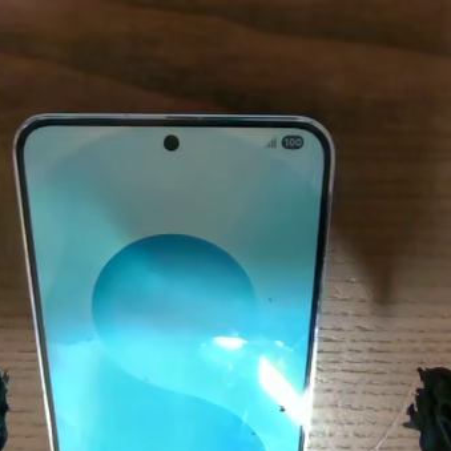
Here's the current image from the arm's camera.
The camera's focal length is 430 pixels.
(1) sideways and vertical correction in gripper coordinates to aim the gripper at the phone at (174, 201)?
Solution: The sideways and vertical offset from the gripper's axis to the phone at (174, 201) is 7 mm left and 37 mm up.
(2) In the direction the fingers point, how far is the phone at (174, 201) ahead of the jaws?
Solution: In the pointing direction, the distance still to close between the jaws and the phone at (174, 201) is 20 mm.
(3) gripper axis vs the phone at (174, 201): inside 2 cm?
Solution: no
